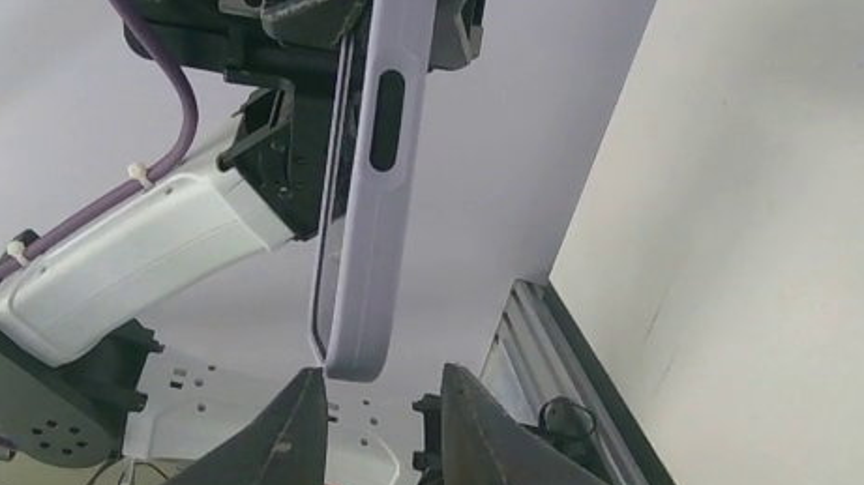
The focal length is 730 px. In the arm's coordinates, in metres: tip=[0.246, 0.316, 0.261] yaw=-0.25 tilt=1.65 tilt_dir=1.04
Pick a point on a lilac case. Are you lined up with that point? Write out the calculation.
Lilac case: pixel (392, 117)
Where the gripper would land if lowered vertically: right of the image
Offset right in the image ~ 0.044 m (measured in the arm's xy plane; from this camera angle, the point appears left of the landing spot)
Offset up in the image ~ 0.028 m
Image right, in the arm's axes = (cos(yaw), sin(yaw)) = (cos(-0.25), sin(-0.25)) = (0.969, -0.247)
Image up, in the arm's axes = (-sin(yaw), cos(yaw)) = (0.247, 0.969)
Move = offset right * image right + offset up * image up = 0.044 * (0.969, -0.247) + 0.028 * (0.247, 0.969) = (0.050, 0.016) m
New position = tip + move = (0.246, 0.316) + (0.050, 0.016) = (0.296, 0.332) m
Length of the move = sqrt(0.050**2 + 0.016**2) = 0.052 m
Lined up (within 0.02 m)? 0.052 >= 0.02, so no
